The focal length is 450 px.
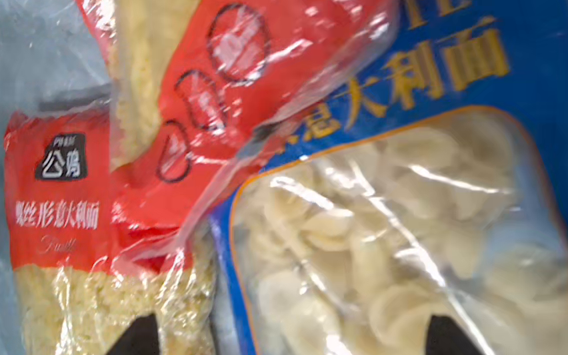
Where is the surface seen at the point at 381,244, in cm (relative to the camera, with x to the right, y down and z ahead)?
(3.1, 1.8, 14.8)

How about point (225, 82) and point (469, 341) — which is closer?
point (469, 341)

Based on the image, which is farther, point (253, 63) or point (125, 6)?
point (125, 6)

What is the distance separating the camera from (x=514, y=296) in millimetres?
129

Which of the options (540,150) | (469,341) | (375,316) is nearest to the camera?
(469,341)

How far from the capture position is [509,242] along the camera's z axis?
0.123 meters

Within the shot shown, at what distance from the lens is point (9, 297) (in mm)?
401

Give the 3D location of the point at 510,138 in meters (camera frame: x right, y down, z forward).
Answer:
(0.058, -0.010, 0.115)

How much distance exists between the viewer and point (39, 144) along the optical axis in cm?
28.3

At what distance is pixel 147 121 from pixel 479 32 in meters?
0.117

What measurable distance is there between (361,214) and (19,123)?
10.33 inches

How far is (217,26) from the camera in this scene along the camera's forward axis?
123mm

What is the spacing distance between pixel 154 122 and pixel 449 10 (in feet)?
0.349

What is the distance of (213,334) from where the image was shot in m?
0.273

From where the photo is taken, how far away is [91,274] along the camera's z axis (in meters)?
0.259

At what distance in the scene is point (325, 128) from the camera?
0.471ft

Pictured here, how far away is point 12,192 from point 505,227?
28.8 centimetres

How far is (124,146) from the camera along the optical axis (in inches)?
7.47

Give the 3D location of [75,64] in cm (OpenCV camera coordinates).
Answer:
(-14.5, -7.5, 30.4)

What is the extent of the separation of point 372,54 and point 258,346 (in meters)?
0.124

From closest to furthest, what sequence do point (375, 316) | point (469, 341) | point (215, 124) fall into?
1. point (469, 341)
2. point (215, 124)
3. point (375, 316)

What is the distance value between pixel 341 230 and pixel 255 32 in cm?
7.0

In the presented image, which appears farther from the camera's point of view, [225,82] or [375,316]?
[375,316]
